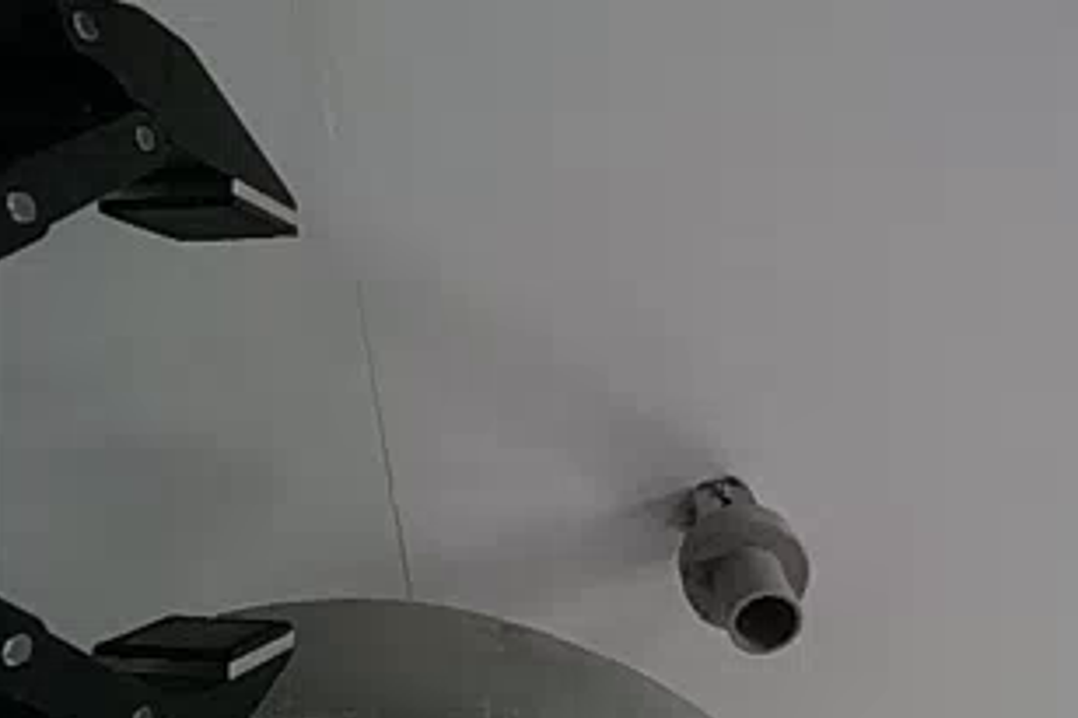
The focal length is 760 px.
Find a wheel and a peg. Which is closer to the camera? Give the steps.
Wheel: at (582, 698), depth ≈ 19.3 cm
Peg: at (740, 555), depth ≈ 37.7 cm
Depths: 19.3 < 37.7
Answer: wheel
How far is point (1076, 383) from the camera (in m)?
0.460
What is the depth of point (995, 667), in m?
0.536
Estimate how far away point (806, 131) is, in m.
0.392
